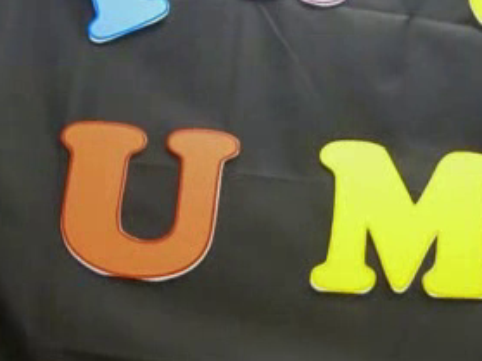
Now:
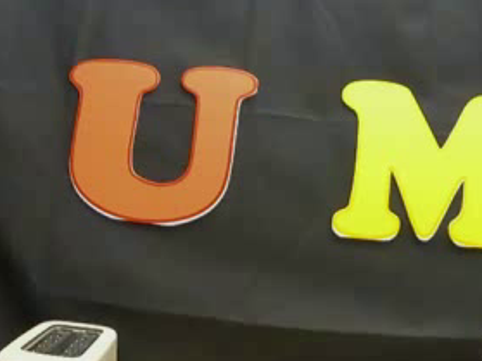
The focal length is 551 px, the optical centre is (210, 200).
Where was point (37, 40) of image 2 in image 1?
[30, 101]
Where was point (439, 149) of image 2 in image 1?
[414, 205]
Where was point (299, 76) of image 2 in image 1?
[279, 137]
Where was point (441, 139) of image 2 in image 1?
[415, 195]
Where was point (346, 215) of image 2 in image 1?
[324, 269]
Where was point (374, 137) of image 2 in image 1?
[350, 195]
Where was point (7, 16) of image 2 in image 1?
[1, 76]
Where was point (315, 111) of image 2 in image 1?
[294, 171]
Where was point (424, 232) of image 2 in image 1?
[399, 284]
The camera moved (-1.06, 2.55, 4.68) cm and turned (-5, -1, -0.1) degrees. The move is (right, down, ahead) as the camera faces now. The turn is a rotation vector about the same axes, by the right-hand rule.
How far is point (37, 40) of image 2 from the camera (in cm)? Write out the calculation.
Same point in image 1: (30, 101)
Lens distortion: too large to triangulate
Estimated depth ≈ 88.0 cm
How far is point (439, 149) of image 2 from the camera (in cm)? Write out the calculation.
Same point in image 1: (414, 205)
Lens distortion: too large to triangulate
Estimated depth ≈ 84.3 cm
